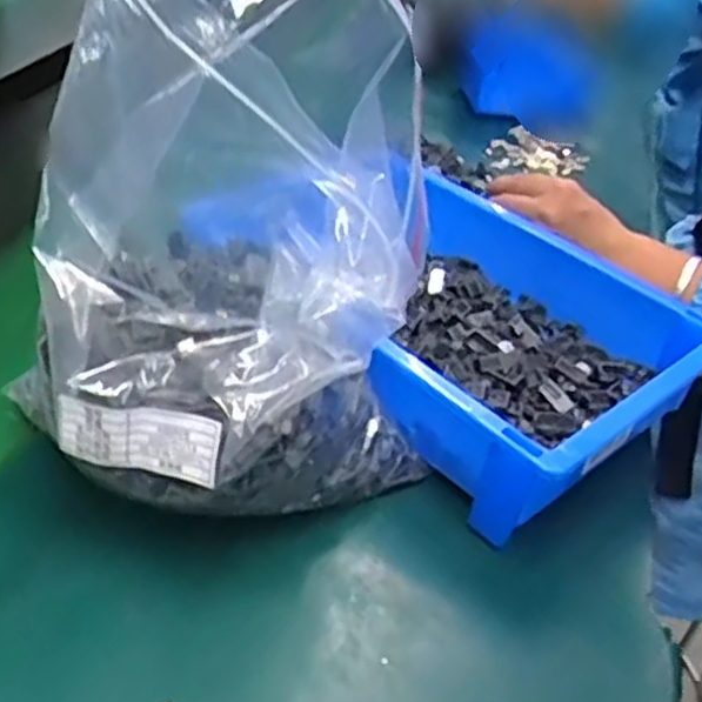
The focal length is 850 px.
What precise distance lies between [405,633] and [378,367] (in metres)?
0.143

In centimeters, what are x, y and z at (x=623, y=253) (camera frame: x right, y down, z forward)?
(22.6, -8.0, 72.2)

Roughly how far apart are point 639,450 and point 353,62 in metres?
0.304

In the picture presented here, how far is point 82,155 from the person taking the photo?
1.148 ft

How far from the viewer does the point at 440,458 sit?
18.80 inches

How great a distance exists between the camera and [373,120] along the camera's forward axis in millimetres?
434

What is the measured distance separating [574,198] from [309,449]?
0.373 meters

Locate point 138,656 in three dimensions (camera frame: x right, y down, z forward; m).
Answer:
(-0.095, 0.137, 0.369)

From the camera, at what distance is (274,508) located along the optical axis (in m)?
0.418

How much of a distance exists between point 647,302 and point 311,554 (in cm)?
29.3

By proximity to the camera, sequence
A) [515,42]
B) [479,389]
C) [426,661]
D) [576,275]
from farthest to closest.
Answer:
[515,42], [576,275], [479,389], [426,661]

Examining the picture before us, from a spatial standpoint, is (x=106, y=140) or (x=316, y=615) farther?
(x=316, y=615)

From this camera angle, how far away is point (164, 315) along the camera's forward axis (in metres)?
0.367

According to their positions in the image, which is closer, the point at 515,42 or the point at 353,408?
the point at 353,408

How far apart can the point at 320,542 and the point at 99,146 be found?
22.4 cm

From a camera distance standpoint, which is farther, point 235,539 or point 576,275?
point 576,275

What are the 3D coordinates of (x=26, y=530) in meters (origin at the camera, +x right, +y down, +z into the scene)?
(-0.154, 0.085, 0.394)

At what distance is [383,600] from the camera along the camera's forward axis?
0.416 metres

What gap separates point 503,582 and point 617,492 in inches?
4.65

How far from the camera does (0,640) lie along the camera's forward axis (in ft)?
1.202

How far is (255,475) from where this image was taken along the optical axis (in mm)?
393

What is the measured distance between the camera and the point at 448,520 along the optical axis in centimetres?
47.0

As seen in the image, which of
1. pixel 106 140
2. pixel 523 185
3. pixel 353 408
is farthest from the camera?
pixel 523 185
